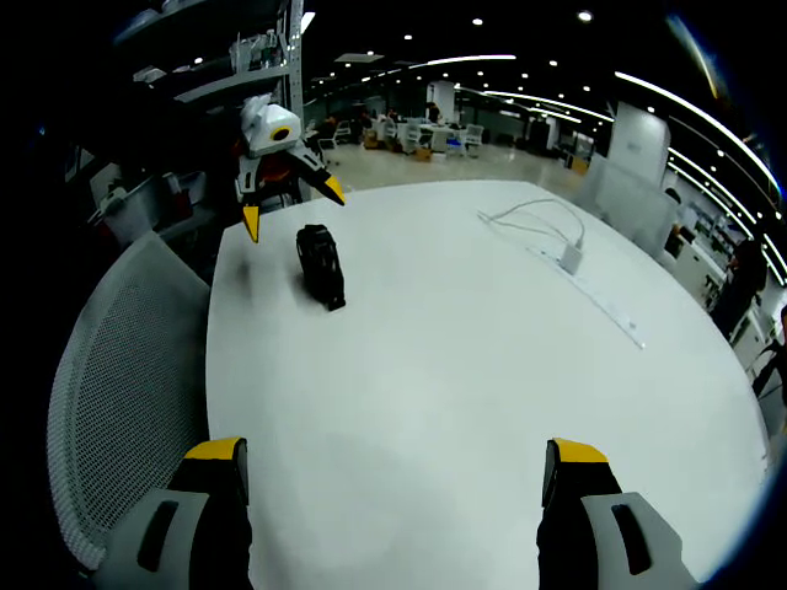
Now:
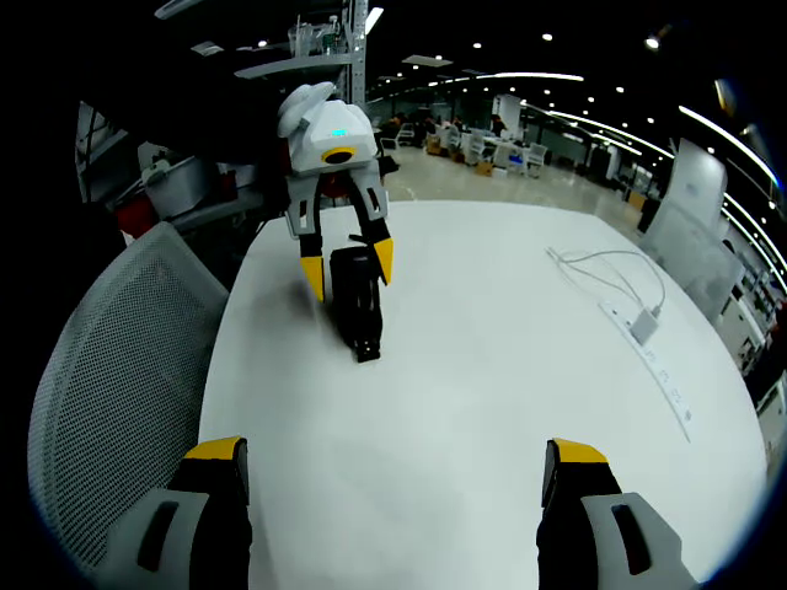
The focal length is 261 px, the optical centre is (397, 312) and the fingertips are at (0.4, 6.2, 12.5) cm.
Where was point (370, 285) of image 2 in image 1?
[331, 249]
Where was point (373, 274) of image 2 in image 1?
[332, 243]
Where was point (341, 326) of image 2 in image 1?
[311, 289]
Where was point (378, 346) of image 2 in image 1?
[343, 295]
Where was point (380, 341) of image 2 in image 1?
[344, 292]
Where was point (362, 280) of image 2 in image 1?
[324, 246]
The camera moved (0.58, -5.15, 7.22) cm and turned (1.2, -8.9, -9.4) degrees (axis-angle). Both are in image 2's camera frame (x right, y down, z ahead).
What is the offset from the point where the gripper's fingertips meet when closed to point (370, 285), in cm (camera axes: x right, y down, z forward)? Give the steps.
Match in image 1: (331, 249)
Lens distortion: too large to triangulate
Depth: about 24.6 cm
Right of the camera = (x - centre x) * depth / focal length = (370 - 397) * 24.6 / 261 = -2.5 cm
Down from the camera = (y - centre y) * depth / focal length = (285 - 312) * 24.6 / 261 = -2.5 cm
Offset = (right, down, depth) - fingertips = (-2.5, -2.5, 24.6) - (0.4, 6.2, 12.5) = (-2.9, -8.7, 12.1) cm
Would the fingertips close on that exact spot? no
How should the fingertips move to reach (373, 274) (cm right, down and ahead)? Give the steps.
Match in image 1: (332, 243)
Lens distortion: too large to triangulate
Depth: about 24.5 cm
Right of the camera = (x - centre x) * depth / focal length = (373 - 397) * 24.5 / 261 = -2.3 cm
Down from the camera = (y - centre y) * depth / focal length = (274 - 312) * 24.5 / 261 = -3.6 cm
Offset = (right, down, depth) - fingertips = (-2.3, -3.6, 24.5) - (0.4, 6.2, 12.5) = (-2.7, -9.8, 12.0) cm
Would the fingertips close on that exact spot? no
